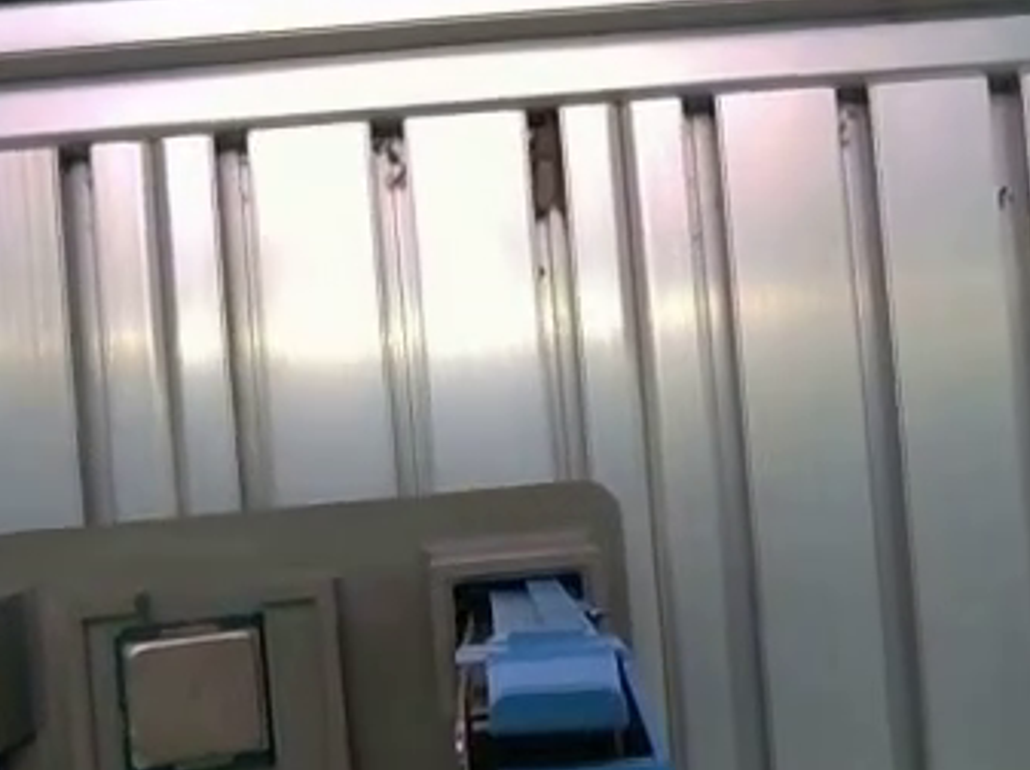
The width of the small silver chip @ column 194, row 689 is 3.1 centimeters.
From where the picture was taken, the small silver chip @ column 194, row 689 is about 28.6 centimeters away.
